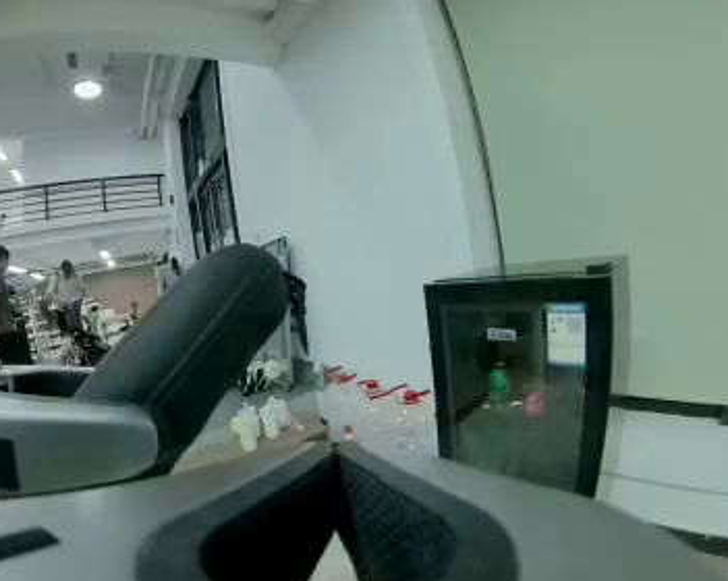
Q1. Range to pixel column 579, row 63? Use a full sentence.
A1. The picture puts pixel column 579, row 63 at a depth of 0.89 metres.

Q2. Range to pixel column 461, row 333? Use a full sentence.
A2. The picture puts pixel column 461, row 333 at a depth of 0.67 metres.

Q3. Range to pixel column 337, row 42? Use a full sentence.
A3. The picture puts pixel column 337, row 42 at a depth of 1.49 metres.

